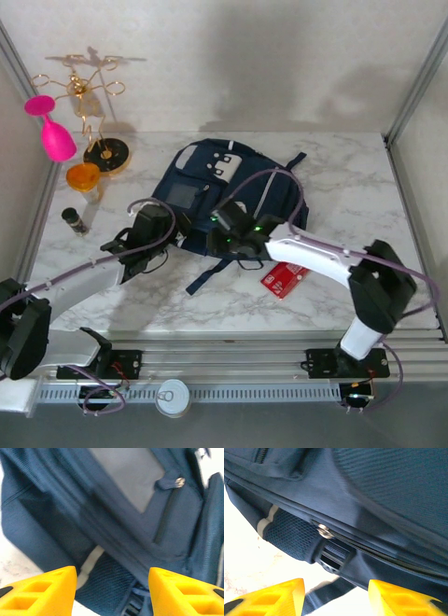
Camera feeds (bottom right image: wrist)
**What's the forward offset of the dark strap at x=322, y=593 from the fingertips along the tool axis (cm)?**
6.7

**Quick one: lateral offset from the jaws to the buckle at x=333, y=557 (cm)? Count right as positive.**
-0.4

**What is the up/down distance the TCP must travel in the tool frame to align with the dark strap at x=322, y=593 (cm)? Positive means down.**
+8.2

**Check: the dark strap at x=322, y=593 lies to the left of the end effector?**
Yep.

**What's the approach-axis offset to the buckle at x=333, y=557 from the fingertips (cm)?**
5.1

